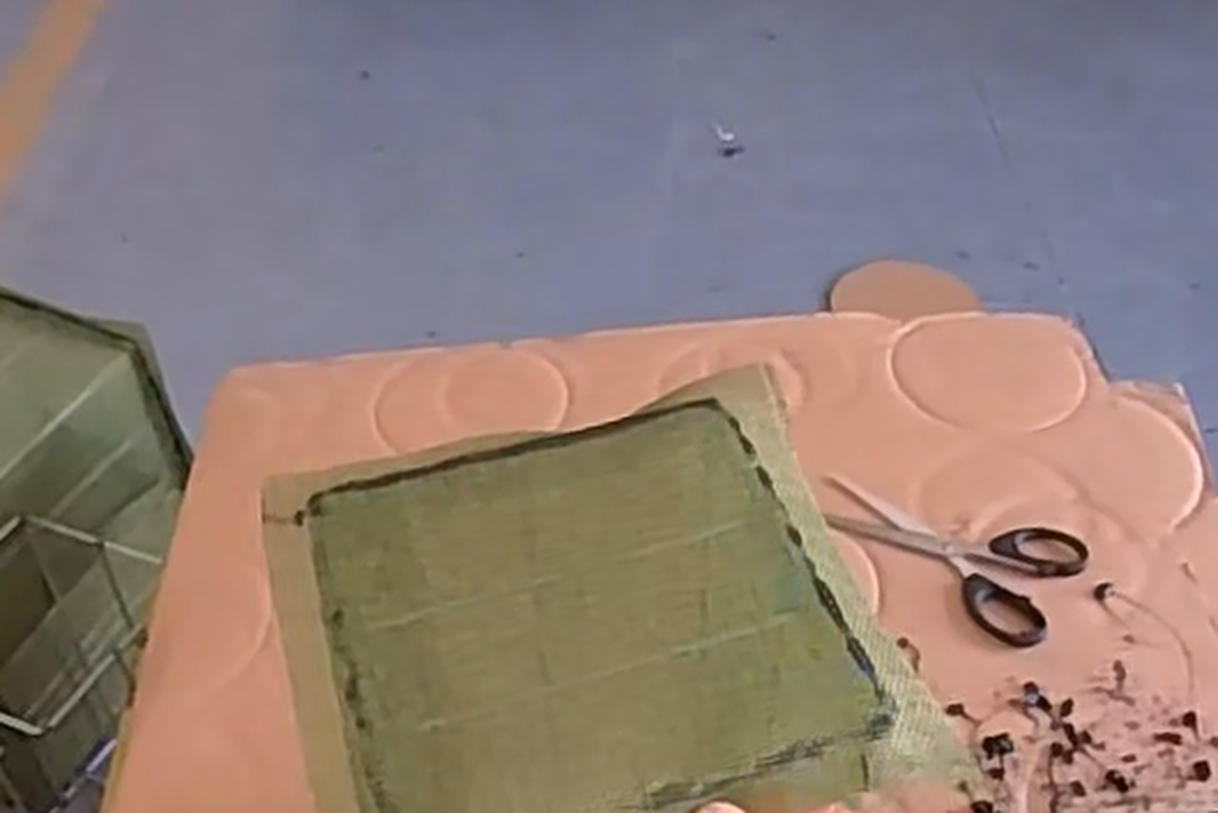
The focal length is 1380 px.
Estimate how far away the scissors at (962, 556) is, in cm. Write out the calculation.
Edge pixels: (828, 514), (1079, 575)
Physical size across the view ≈ 13.9 cm
Size in pixels = √((1079 - 828)² + (575 - 514)²) = 258 px
Distance from the camera = focal length × physical size / size in pixels = 1380 × 13.9 / 258 = 74.3 cm
